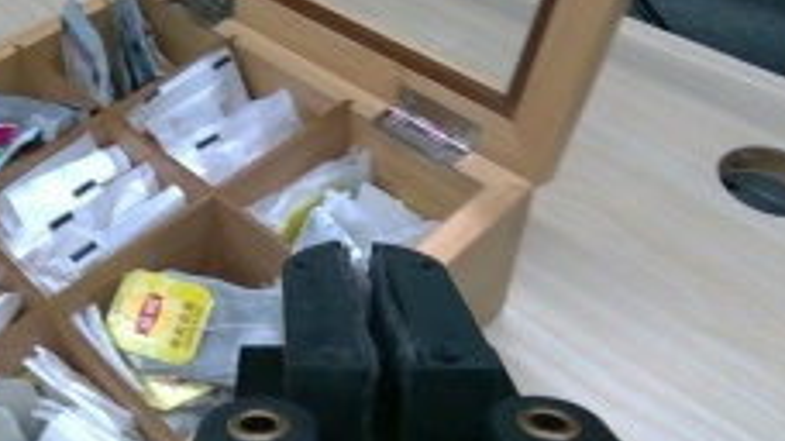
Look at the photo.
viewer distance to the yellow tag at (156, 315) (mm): 247
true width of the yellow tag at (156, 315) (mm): 31
